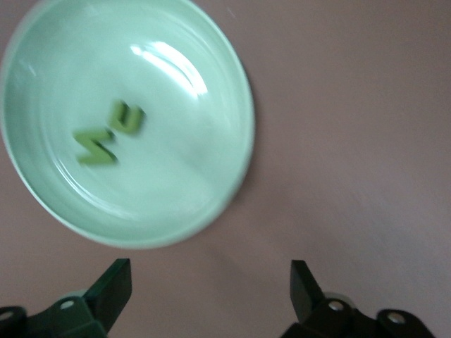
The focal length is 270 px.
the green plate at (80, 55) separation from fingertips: 193 mm
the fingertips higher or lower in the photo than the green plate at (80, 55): lower
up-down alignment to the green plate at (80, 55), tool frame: up: 149 mm
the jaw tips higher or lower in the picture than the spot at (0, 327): higher
